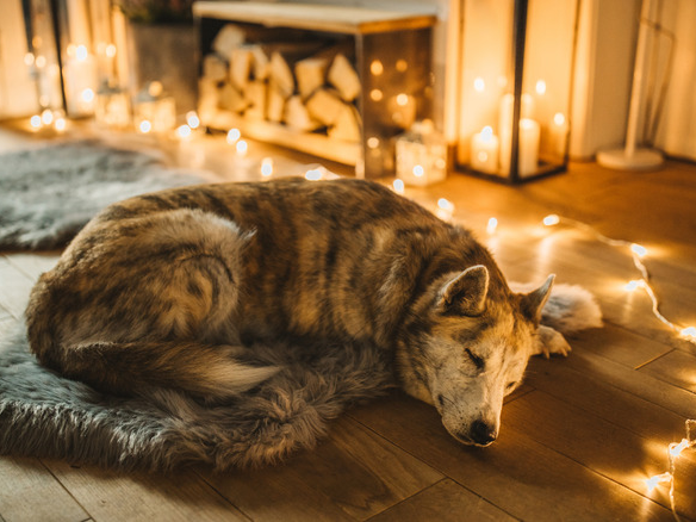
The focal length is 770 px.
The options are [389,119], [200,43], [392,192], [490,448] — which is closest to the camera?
[490,448]

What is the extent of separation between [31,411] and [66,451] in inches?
5.6

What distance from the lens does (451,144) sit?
3.89 metres

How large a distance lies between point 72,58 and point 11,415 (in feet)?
13.0

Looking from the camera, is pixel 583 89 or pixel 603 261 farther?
pixel 583 89

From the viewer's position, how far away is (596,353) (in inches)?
87.3

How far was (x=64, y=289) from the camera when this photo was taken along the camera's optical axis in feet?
6.32

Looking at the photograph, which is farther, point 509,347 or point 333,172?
point 333,172

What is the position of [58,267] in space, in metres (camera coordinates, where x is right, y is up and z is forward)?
(-0.74, -0.02, 1.99)

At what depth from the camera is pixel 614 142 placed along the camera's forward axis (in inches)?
163

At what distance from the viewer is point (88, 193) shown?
11.4 feet

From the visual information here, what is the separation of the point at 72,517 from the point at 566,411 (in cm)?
118

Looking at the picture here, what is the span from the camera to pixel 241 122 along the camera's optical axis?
14.9 feet

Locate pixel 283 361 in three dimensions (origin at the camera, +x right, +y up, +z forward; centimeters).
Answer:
(-18, -27, 209)

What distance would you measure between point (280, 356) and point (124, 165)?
2177mm

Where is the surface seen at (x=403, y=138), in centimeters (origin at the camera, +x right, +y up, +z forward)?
(27, 59, 373)

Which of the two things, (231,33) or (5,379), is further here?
(231,33)

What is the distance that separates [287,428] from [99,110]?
363cm

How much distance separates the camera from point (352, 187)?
228 cm

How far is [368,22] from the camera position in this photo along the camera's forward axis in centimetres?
348

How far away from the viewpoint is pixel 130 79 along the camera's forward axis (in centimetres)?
481

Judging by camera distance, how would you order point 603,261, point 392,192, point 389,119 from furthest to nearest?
point 389,119, point 603,261, point 392,192

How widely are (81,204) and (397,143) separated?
1482mm
